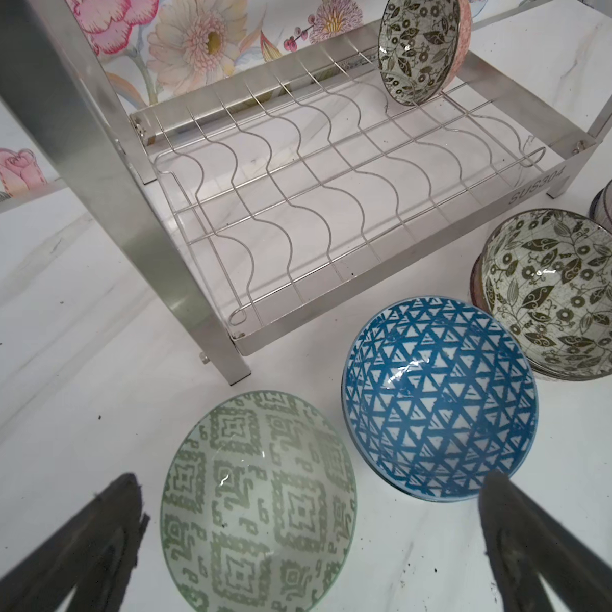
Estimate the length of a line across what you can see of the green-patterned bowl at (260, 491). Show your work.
Physical span ≈ 12.0 cm
Edges: (162, 501), (356, 501)
Span in the image = 356 − 162 = 194 px
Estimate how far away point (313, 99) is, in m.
0.464
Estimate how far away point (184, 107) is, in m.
0.394
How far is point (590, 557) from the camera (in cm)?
6.5
